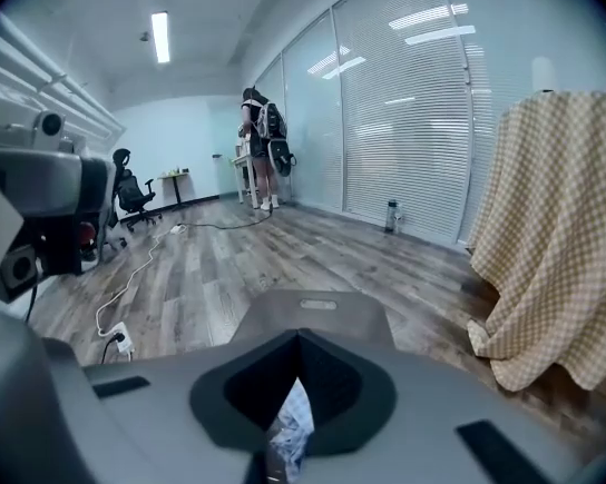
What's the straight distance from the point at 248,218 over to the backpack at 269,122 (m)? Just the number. 1.13
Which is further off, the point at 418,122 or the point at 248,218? point at 248,218
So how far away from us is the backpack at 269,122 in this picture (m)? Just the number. 1.68
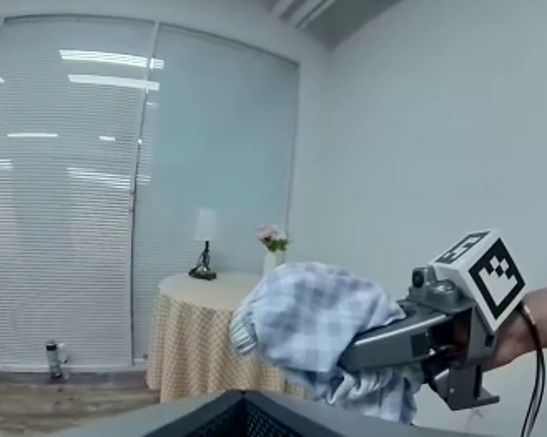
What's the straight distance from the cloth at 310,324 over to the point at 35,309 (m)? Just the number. 1.74
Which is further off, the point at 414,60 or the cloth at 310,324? point at 414,60
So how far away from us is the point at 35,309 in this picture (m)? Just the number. 1.05
